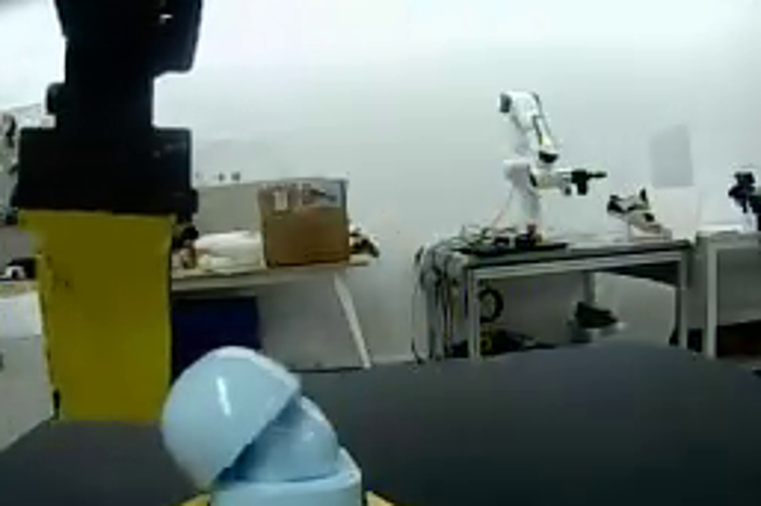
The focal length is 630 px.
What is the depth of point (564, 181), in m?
2.504
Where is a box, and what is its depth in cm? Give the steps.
Pixel: (303, 214)
Endpoints: (260, 225), (349, 218)
Size in the image = sqrt((349 - 260)^2 + (225 - 218)^2) = 89 px
True size: about 36.1 cm
Depth = focal length * true size / size in the image = 630 * 36.1 / 89 = 255.5 cm
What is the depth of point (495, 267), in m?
2.169
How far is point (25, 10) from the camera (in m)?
3.245
